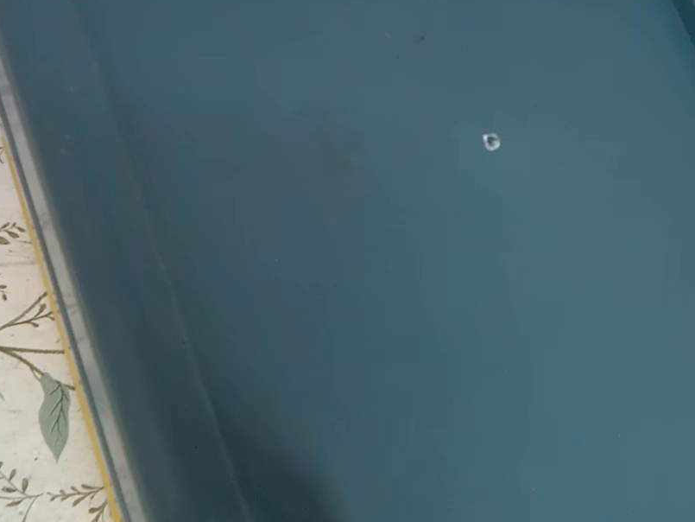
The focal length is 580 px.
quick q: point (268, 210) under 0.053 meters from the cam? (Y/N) N
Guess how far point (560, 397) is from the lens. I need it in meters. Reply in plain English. The distance from the camera to point (560, 397) is 0.13 meters.
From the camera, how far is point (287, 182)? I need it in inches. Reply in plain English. Seen from the camera, point (287, 182) lies at a depth of 4 inches.
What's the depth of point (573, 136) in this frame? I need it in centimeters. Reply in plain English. The distance between the lens and point (573, 136) is 15 centimeters.
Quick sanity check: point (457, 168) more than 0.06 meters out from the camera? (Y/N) Y
